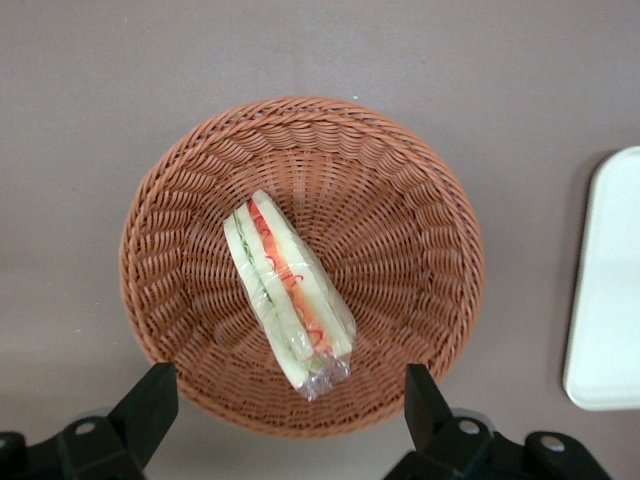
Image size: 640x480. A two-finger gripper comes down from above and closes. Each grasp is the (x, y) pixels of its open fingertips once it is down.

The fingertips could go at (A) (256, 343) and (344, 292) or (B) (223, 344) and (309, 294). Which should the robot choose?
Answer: A

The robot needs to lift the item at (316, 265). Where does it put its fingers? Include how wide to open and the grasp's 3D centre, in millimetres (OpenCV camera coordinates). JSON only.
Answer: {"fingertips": [[263, 348], [334, 285]], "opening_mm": 69, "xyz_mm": [-17, 50, 269]}

